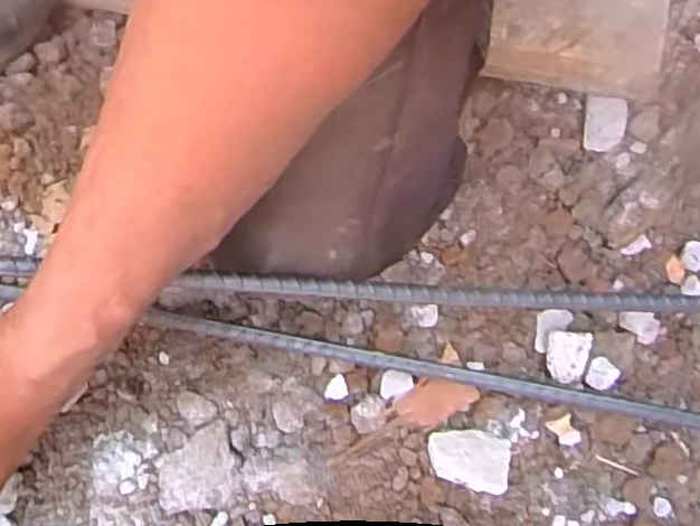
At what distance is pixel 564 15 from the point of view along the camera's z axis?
506 millimetres

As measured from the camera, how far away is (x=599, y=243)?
503mm

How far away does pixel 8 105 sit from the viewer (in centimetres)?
50.0

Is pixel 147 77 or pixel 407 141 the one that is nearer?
pixel 147 77

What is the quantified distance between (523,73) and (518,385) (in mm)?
217

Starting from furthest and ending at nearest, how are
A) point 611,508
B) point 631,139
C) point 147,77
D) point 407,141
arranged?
point 631,139, point 611,508, point 407,141, point 147,77

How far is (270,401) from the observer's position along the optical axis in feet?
1.507

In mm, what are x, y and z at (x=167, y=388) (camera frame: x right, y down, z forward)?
(-112, 77, 450)

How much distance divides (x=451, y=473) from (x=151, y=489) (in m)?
0.180

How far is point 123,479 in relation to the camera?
433 millimetres

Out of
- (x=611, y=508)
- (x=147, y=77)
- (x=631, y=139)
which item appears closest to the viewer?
(x=147, y=77)

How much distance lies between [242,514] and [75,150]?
0.872 ft

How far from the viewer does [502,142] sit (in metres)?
0.519

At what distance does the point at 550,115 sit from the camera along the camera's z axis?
0.528 meters

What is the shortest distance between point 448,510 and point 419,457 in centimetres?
3.6

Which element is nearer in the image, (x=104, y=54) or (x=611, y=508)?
(x=611, y=508)

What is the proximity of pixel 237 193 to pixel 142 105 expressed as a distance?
1.79 inches

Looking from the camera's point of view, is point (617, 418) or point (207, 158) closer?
point (207, 158)

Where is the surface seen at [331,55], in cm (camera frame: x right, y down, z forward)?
(-0.6, -6.3, 22.5)

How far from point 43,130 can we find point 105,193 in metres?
0.259

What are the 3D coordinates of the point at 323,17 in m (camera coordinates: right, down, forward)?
(-0.008, -0.073, 0.219)

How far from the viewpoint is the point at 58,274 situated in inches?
12.01

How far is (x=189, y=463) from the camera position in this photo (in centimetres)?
43.5
